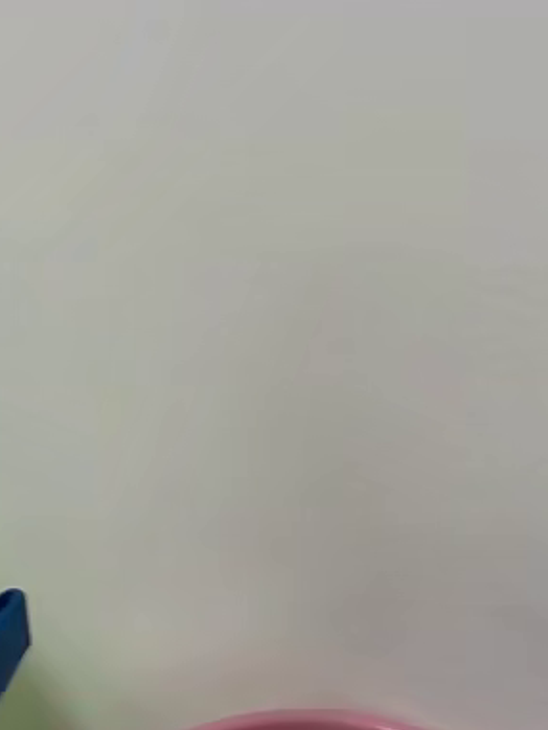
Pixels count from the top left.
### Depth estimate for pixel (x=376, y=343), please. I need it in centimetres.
The camera is 20.4 cm from pixel (x=376, y=343).

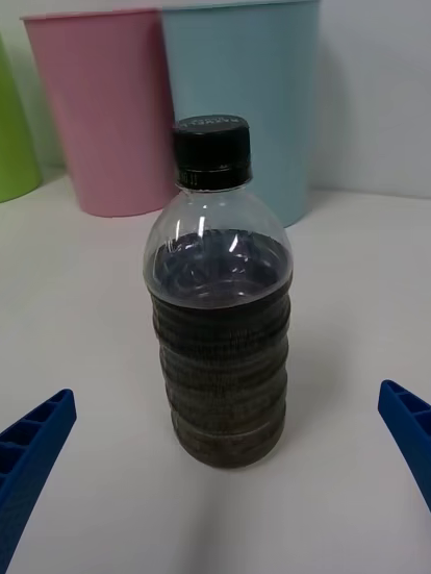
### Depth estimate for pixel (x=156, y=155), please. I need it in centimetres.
The camera is 49.6 cm from pixel (x=156, y=155).

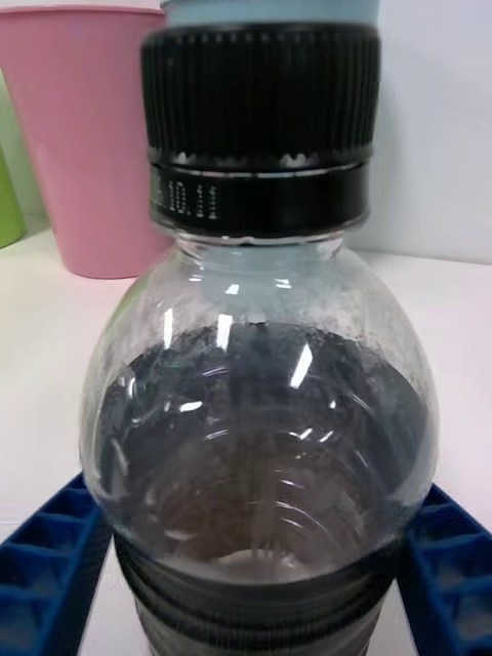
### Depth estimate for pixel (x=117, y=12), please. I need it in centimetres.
The camera is 29.6 cm from pixel (x=117, y=12).

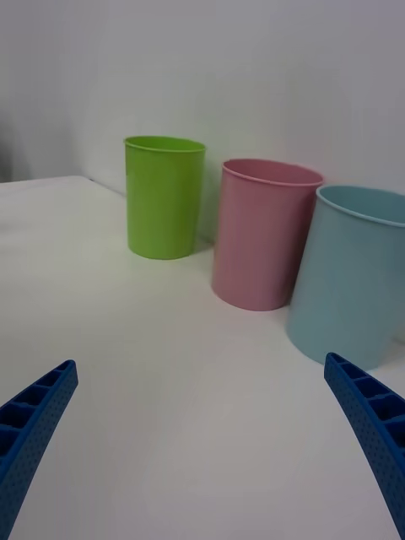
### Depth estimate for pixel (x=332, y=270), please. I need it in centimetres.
The camera is 41.2 cm from pixel (x=332, y=270).

